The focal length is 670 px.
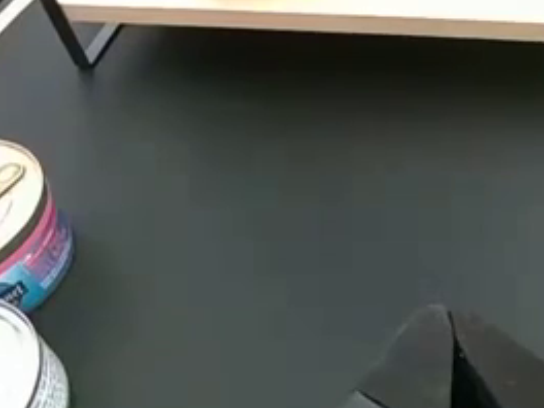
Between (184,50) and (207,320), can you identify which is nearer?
(207,320)

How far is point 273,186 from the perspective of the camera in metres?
0.352

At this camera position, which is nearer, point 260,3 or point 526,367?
point 526,367

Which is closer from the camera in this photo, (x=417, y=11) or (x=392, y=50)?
(x=417, y=11)

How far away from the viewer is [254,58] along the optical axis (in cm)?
43.2

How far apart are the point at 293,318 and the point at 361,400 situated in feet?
0.738

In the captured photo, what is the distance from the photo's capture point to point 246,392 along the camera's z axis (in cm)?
27.4

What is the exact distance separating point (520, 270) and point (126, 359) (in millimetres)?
175

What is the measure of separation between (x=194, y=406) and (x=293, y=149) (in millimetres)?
151

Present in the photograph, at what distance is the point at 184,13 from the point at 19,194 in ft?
0.471

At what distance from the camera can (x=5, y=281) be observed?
305 mm

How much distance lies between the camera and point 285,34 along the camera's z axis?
44.7cm

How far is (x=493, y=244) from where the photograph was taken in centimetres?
30.0

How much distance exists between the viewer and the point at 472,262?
295 mm

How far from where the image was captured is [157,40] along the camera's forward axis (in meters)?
0.465

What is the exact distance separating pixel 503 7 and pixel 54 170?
25.9 centimetres

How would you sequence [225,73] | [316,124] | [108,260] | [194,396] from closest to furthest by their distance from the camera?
[194,396]
[108,260]
[316,124]
[225,73]

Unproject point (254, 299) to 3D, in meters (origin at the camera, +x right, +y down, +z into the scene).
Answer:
(-0.007, 0.043, 0.305)

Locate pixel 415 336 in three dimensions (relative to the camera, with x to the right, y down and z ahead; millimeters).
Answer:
(20, 18, 89)

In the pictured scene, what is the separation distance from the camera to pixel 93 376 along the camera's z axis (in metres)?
0.294

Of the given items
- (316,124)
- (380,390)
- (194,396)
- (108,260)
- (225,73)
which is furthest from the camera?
(225,73)

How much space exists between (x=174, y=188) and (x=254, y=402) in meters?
0.135

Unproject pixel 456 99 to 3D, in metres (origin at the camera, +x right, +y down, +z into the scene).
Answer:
(0.105, -0.060, 0.373)
